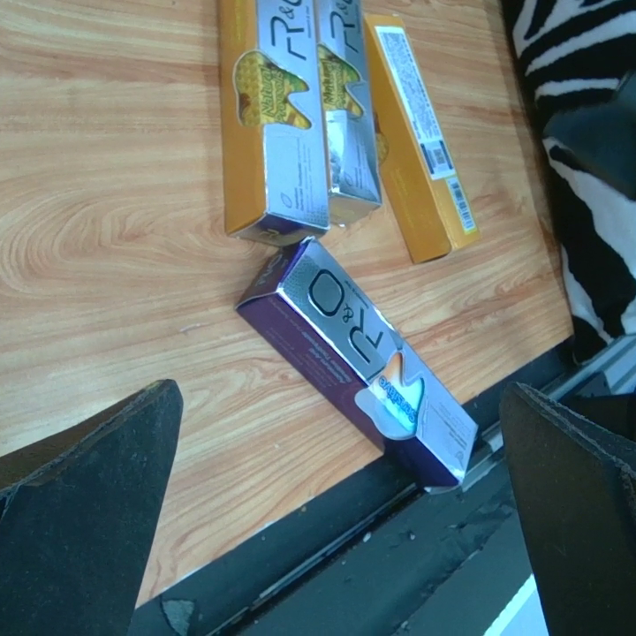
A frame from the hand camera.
Query: How wide is the carton at (305, 306) where the fingers would close on it?
Result: 0.060 meters
Query: Say the depth of the carton at (305, 306).
Result: 0.314 meters
